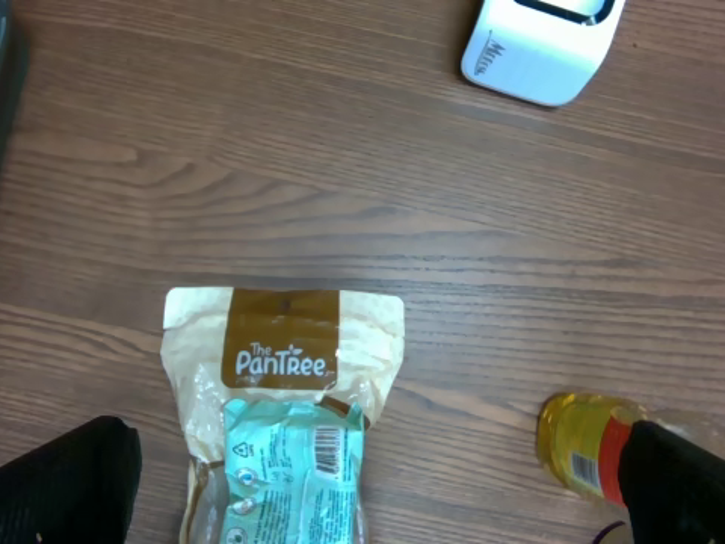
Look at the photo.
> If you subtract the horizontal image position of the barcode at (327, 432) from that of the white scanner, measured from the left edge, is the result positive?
Yes.
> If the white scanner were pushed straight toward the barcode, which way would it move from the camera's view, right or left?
Left.
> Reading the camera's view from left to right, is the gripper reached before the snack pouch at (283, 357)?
No.
